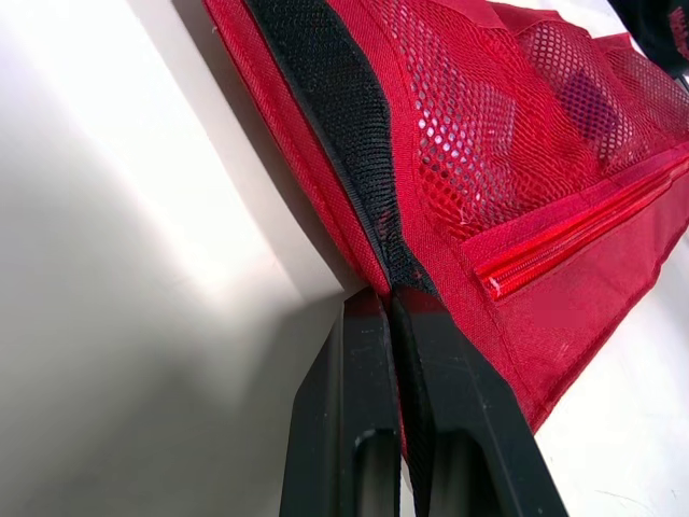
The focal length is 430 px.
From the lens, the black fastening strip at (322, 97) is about nine centimetres away.
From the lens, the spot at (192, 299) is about eight centimetres away.
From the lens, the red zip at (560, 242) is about fourteen centimetres away.
